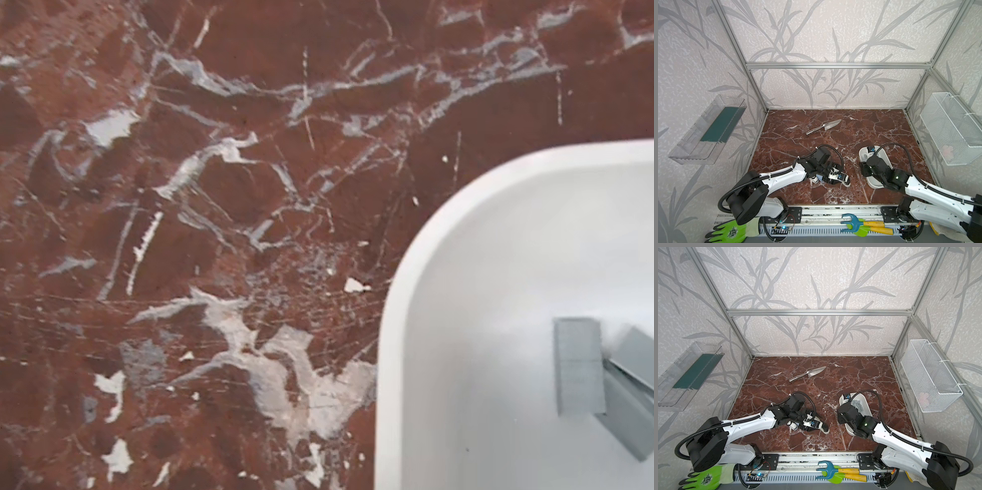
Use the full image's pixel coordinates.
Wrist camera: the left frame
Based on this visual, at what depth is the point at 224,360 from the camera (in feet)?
0.739

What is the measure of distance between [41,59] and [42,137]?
0.124 ft

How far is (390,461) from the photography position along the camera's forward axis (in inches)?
5.46

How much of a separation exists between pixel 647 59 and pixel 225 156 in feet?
0.513

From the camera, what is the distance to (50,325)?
24.1 cm

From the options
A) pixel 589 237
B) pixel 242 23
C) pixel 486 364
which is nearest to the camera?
pixel 589 237

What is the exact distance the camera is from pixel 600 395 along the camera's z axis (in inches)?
7.65

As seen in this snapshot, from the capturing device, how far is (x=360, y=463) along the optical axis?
0.204 metres

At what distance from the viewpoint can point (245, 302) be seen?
0.233 meters

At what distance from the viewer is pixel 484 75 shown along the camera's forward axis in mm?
259

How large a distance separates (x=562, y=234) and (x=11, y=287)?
7.60 inches

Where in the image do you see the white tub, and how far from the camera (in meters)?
(429,261), 0.158 meters

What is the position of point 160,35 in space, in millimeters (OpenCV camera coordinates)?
(-69, -79, 291)

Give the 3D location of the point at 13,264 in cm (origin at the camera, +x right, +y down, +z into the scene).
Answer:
(-11.7, 0.8, 25.4)

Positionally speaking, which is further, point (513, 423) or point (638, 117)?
point (638, 117)

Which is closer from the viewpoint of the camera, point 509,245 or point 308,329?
point 509,245

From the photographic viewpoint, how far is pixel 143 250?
249 millimetres

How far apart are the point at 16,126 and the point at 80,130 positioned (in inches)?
1.12
